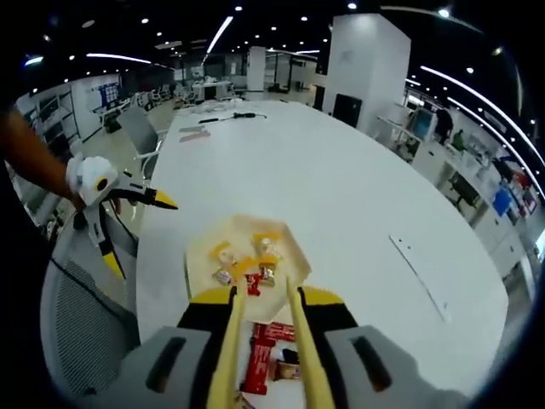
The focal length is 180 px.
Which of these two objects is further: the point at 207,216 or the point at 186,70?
the point at 186,70

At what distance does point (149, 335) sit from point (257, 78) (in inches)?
246.42

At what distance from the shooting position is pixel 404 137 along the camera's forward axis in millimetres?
2628

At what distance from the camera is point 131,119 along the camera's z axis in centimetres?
95.7

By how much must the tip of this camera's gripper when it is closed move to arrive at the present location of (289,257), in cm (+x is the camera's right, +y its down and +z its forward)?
(2.7, 3.5, 19.0)

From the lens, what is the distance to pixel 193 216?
395mm

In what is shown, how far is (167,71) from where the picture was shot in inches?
158.46

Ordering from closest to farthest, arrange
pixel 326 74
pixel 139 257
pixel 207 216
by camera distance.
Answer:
pixel 139 257, pixel 207 216, pixel 326 74

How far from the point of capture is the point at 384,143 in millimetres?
2552

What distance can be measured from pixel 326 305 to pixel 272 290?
0.216 meters

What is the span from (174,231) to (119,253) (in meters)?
0.146

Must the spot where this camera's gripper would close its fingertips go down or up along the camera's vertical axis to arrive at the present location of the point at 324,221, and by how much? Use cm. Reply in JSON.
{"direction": "up", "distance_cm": 2.5}

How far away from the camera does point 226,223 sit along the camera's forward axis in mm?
355

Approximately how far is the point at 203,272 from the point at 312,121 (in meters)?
1.093

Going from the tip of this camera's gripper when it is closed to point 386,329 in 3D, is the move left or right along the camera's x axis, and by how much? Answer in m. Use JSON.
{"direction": "right", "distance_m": 0.202}

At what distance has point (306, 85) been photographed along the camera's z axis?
4.954m

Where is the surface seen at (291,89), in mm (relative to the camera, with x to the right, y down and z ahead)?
(781, -4156, 5193)

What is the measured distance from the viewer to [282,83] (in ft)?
16.606

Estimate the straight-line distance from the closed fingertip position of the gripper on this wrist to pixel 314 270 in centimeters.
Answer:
21.0

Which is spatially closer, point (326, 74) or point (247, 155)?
point (247, 155)

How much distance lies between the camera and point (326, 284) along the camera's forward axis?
294 millimetres

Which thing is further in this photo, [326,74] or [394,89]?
[326,74]

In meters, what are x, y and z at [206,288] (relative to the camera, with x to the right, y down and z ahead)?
(-0.106, 0.135, 0.268)

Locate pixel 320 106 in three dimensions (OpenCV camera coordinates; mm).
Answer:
(984, -1944, 2930)

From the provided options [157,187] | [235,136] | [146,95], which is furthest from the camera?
[146,95]

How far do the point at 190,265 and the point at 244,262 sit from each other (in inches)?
3.78
